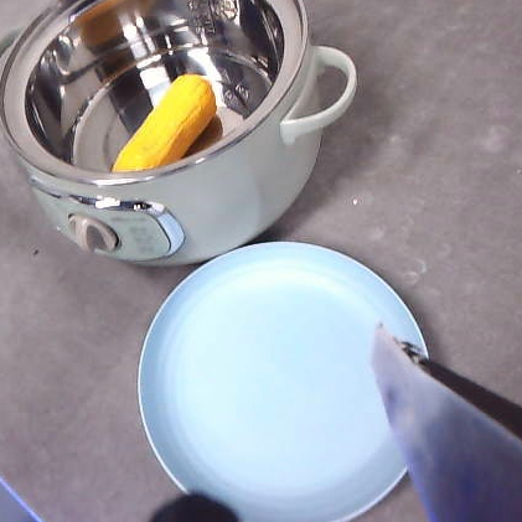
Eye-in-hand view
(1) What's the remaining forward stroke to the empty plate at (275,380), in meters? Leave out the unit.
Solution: 0.223
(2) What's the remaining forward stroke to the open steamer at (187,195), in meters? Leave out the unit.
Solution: 0.243
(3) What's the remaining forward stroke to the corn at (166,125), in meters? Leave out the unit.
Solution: 0.330
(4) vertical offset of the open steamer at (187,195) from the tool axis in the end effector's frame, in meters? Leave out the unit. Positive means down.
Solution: 0.033
